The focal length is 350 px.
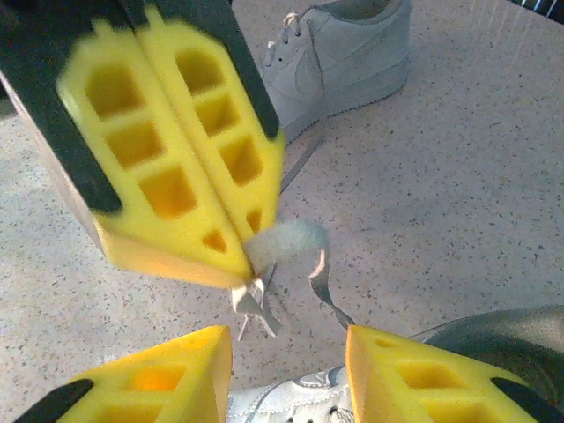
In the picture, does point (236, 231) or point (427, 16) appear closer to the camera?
point (236, 231)

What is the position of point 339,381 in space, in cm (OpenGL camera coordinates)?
(2.8, -8.3, -17.2)

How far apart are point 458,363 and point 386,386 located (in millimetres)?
19

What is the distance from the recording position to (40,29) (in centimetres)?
6.5

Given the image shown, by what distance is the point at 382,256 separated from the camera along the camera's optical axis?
0.29m

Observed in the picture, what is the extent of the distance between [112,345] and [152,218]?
26.4 cm

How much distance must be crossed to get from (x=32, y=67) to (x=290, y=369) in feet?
0.80

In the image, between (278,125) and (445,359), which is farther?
(278,125)

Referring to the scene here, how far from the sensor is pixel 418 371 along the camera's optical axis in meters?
0.07

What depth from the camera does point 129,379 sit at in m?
0.07

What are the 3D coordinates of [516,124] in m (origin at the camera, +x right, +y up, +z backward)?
(0.233, 0.090, -0.341)

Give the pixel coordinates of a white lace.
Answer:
(284, 243)

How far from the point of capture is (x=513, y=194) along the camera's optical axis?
0.30 m

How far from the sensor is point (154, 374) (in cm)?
7.2

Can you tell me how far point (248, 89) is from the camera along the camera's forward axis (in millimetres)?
87

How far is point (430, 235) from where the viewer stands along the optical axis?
0.960ft

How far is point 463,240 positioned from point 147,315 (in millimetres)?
274

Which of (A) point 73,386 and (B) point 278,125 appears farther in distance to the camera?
(B) point 278,125
